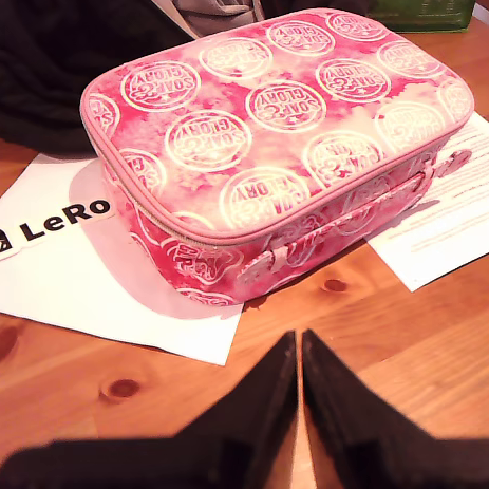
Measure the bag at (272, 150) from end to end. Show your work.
Physical size ≈ 24.9 cm
Edges: (117, 207), (461, 81)
Size in pixels = √((461 - 117)² + (207 - 81)²) = 366 px
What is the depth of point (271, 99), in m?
0.314
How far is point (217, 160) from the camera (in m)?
0.283
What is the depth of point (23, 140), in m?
0.399
